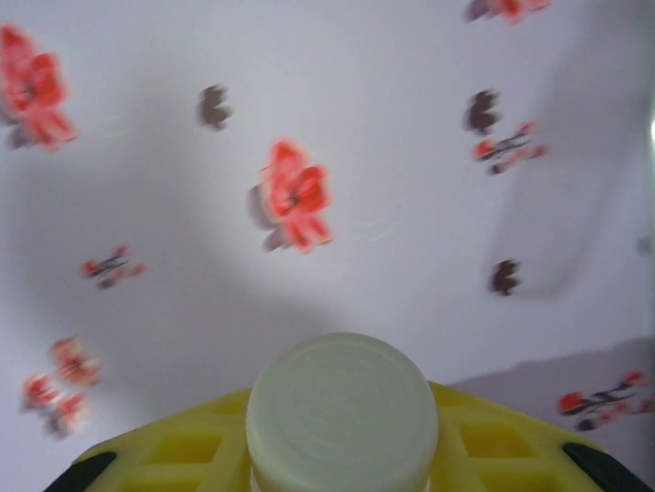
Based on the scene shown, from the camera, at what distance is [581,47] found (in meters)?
0.38

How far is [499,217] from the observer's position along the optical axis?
1.384 feet

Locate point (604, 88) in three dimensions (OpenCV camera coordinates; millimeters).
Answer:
(269, -153, 383)

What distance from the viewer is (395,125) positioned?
1.318 feet

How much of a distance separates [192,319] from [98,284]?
115 mm

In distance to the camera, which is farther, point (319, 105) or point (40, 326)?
point (40, 326)

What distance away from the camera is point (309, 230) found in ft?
1.43

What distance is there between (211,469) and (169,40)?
1.400ft

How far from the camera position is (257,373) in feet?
1.60

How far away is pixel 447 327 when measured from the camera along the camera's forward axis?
46.0 cm

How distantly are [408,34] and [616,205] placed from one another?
0.908 feet

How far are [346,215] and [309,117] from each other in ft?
0.35

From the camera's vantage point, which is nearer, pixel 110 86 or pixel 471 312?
pixel 110 86

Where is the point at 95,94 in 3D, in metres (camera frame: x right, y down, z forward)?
(-0.236, -0.154, 0.406)

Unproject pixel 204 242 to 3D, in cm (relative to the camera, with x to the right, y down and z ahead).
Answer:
(-13.5, -0.3, 44.4)

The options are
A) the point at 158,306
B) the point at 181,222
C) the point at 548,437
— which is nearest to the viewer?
the point at 548,437

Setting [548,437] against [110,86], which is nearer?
[548,437]

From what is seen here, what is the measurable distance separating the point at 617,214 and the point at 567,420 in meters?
0.26

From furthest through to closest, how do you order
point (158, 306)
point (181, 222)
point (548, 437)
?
point (158, 306), point (181, 222), point (548, 437)

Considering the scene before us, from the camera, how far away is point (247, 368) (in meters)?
0.48

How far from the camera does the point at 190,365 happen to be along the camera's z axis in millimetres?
487

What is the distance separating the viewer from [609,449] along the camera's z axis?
49.4 centimetres

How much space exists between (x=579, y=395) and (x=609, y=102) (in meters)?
0.33
